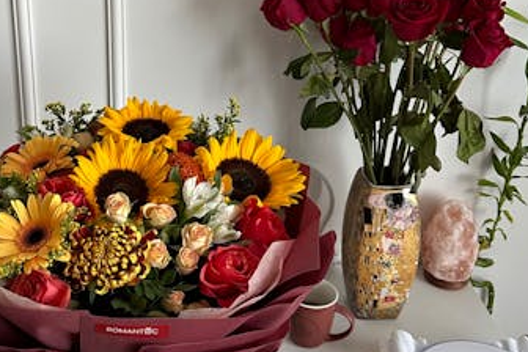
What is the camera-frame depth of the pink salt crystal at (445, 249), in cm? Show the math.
Edge pixels: (449, 198), (449, 289)
Actual span across the line of sight ≈ 13.7 cm
Span in the image = 289 - 198 = 91 px
Focal length ≈ 760 px
Depth = focal length * actual span / span in the image = 760 * 13.7 / 91 = 114.4 cm
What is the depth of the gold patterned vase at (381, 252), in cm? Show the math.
Edge pixels: (363, 169), (354, 314)
Actual span across the line of sight ≈ 19.9 cm
Span in the image = sqrt((363 - 354)^2 + (314 - 169)^2) = 145 px
Depth = focal length * actual span / span in the image = 760 * 19.9 / 145 = 104.3 cm
